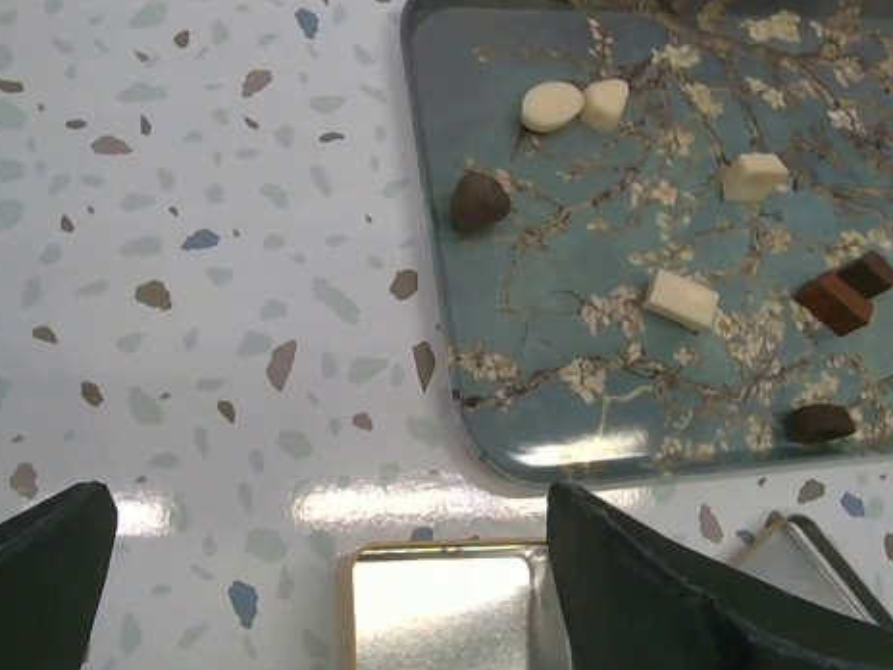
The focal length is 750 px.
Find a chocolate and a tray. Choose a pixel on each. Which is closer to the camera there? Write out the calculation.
Chocolate: pixel (478, 203), depth ~ 39.4 cm
Tray: pixel (838, 79), depth ~ 48.6 cm
Depths: 39.4 < 48.6
Answer: chocolate
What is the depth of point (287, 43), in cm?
43.1
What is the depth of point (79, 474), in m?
0.349
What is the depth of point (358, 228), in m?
0.406
